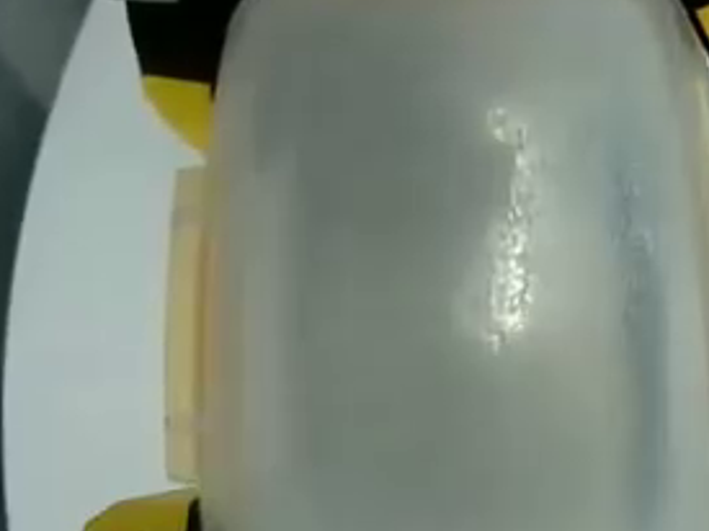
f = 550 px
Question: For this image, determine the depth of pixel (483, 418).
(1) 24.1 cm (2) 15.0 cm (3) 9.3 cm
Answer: 3

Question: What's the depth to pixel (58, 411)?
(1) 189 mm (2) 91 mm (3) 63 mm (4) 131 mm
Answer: 1

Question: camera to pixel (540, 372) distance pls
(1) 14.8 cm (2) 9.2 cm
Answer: 2

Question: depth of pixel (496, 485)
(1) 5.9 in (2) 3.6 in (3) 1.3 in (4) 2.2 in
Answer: 2

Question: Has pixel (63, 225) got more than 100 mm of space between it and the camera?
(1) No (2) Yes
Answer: 2

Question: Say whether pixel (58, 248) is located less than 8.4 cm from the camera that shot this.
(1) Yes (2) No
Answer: 2

